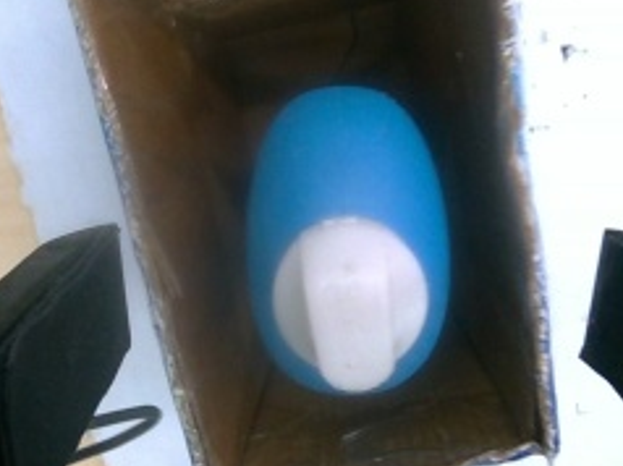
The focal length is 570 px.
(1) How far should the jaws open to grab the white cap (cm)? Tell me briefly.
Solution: About 3.2 centimeters across.
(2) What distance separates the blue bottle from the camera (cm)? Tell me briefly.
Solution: Close to 12.8 centimeters.
